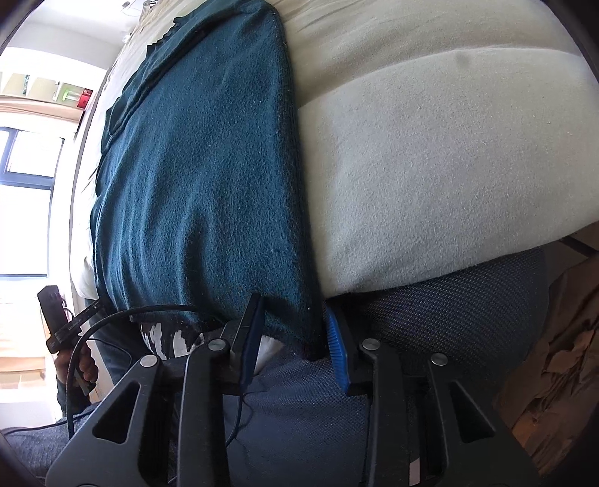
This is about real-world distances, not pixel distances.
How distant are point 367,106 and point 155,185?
0.688 ft

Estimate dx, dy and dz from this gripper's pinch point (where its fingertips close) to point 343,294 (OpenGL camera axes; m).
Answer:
(0.025, 0.009, 0.011)

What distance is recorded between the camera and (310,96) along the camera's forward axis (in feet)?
0.43

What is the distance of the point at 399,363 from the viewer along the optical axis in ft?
0.21

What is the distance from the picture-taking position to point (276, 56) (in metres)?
0.14

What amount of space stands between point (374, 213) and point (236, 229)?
0.09 m

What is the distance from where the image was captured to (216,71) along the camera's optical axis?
0.590 ft

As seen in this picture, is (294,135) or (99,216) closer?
(294,135)

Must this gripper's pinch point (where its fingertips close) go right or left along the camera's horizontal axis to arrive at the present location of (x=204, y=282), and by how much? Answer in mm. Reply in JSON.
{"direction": "left", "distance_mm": 68}

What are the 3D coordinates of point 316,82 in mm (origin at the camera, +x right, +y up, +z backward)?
(16, 108, -130)

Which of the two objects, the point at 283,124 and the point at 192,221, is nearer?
the point at 283,124

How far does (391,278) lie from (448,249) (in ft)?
0.10

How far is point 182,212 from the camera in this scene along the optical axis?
18.3 centimetres

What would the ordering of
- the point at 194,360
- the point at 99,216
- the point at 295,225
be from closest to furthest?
the point at 194,360, the point at 295,225, the point at 99,216

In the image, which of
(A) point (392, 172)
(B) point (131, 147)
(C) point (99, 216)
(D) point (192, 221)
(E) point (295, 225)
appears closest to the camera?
(A) point (392, 172)

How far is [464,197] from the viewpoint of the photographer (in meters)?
0.08

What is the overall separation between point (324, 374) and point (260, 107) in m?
0.18

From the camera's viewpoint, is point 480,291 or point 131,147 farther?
point 131,147

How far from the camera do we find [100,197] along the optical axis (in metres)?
0.35

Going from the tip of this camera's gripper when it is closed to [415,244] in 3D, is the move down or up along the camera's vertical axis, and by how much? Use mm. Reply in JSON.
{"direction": "up", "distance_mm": 36}

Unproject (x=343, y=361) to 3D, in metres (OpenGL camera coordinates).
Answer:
(0.018, -0.042, -0.073)

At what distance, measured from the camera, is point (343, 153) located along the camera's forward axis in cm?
11.6

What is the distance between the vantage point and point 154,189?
206 millimetres

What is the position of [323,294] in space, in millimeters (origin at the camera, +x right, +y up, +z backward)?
(16, -28, -122)

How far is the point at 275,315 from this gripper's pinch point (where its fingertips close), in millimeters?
15

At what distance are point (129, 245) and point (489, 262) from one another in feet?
1.10

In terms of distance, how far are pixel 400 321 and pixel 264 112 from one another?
0.15 meters
